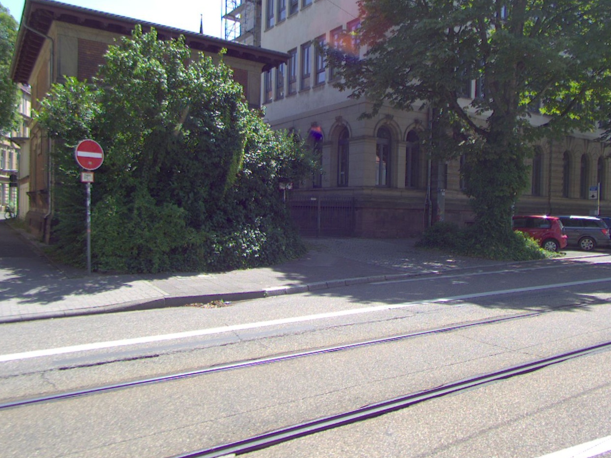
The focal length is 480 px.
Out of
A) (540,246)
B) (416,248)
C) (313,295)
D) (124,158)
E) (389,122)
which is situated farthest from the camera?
(389,122)

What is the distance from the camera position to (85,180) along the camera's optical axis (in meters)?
11.7

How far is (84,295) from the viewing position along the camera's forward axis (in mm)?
7770

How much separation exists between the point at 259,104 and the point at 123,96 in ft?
12.1

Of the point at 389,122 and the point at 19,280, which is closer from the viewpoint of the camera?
the point at 19,280

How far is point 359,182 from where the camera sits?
75.2 feet

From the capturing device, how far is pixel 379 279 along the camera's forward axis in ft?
33.1

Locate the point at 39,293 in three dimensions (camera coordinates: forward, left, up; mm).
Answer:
(7748, 4331, -1011)

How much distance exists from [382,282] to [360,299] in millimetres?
2062

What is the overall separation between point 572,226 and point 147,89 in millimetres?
19751

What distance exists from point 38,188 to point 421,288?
49.8 ft

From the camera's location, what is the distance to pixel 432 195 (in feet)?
82.2

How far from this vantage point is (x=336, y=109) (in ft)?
79.1

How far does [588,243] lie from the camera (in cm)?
2235

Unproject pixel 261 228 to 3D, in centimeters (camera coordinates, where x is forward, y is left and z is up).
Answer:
(1303, 119, 2)

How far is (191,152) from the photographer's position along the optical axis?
12.2 metres

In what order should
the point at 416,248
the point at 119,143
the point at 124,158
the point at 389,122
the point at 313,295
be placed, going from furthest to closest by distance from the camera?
the point at 389,122
the point at 416,248
the point at 119,143
the point at 124,158
the point at 313,295

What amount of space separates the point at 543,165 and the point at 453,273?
22636 millimetres

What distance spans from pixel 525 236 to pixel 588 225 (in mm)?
5196

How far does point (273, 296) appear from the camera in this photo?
824 centimetres

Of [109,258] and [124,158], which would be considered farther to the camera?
[124,158]

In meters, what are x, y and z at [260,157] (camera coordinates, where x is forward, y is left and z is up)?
(12.97, 1.22, 1.86)

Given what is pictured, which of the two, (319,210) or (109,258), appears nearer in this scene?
(109,258)
